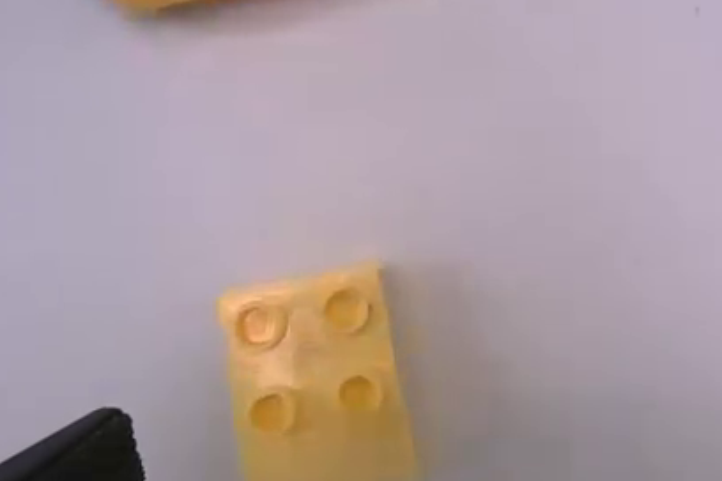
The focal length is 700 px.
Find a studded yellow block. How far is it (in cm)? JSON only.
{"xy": [324, 439], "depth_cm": 12.8}
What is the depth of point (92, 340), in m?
0.14
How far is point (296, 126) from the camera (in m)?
0.15
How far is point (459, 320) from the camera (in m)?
0.15
